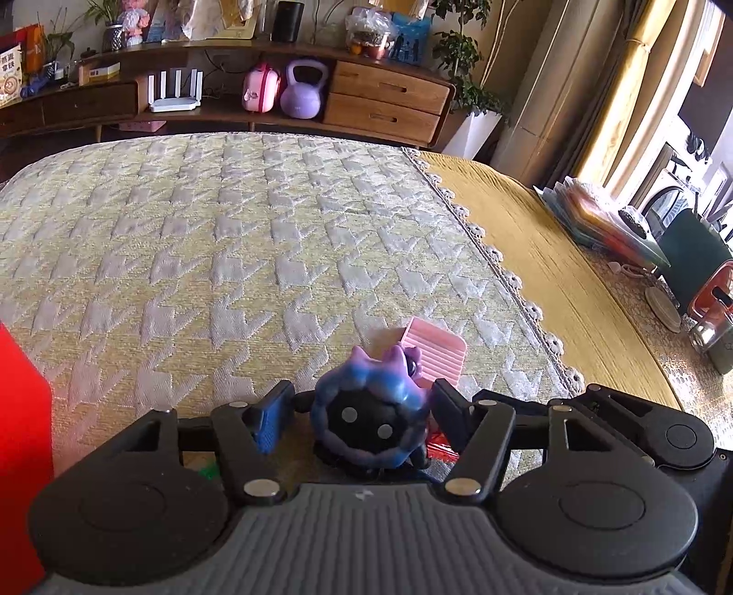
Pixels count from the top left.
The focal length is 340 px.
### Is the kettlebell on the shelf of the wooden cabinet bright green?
No, it is purple.

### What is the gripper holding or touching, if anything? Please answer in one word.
Toy

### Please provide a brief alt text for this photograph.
A robotic gripper is positioned over a patterned tablecloth in a furnished room with a wooden cabinet in the background.

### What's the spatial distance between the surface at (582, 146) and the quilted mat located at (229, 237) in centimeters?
Approximately 159.9 cm

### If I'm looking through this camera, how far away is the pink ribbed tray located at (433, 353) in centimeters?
Approximately 20.2 cm

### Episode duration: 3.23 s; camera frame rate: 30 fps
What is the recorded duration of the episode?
The recorded duration of the episode is 3.23 s.

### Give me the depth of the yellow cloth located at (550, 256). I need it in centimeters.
Approximately 33.9 cm

